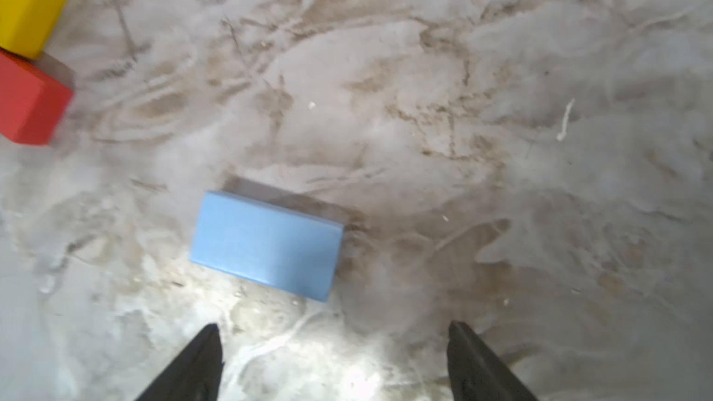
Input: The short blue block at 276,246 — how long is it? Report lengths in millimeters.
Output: I'd put the short blue block at 276,246 at 60 millimeters.
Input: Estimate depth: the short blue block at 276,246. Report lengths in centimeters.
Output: The depth is 12.7 centimeters.
